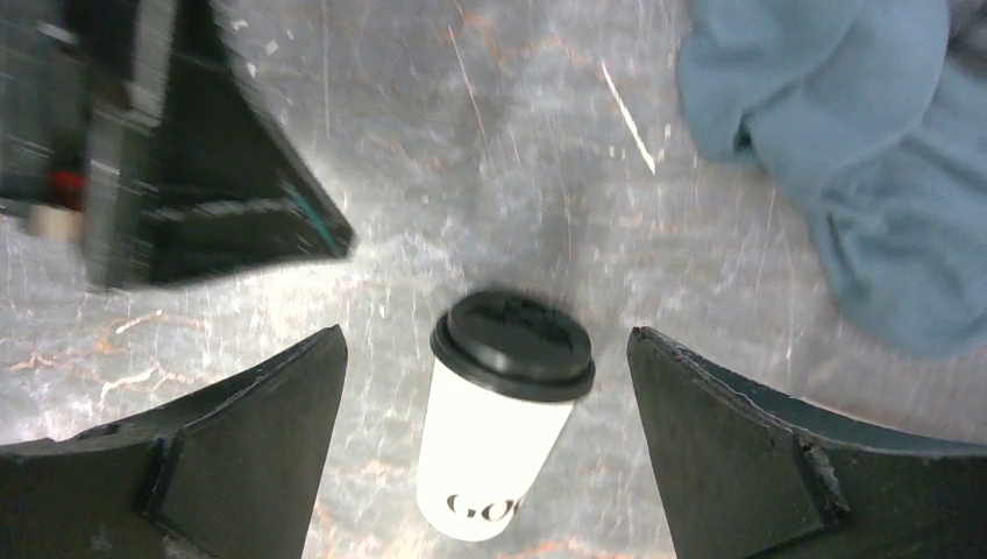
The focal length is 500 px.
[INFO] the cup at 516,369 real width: 7.0 cm
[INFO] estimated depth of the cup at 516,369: 23.4 cm
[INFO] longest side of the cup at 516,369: 13.3 cm
